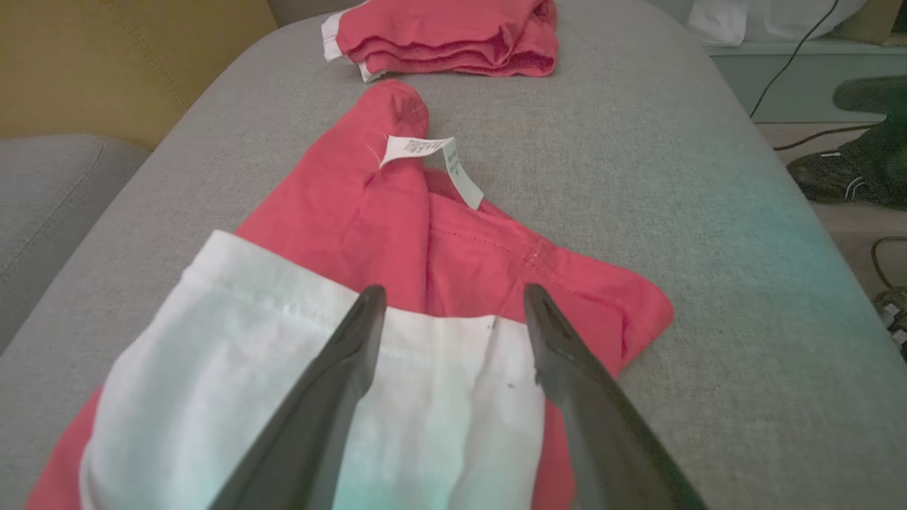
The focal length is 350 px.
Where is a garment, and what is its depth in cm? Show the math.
Position in the image: (401, 36)
Edge pixels: (323, 42), (555, 35)
Size in the image = √((555 − 323)² + (42 − 35)²) = 232 px
Physical size ≈ 17.4 cm
Depth = focal length × physical size / size in the image = 350 × 17.4 / 232 = 26.2 cm
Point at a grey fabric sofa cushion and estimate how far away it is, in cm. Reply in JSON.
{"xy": [615, 153], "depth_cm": 19.9}
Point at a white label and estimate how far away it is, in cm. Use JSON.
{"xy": [404, 147], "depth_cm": 15.7}
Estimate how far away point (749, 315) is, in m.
0.144
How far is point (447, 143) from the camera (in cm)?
15.6
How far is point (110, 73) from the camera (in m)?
0.359
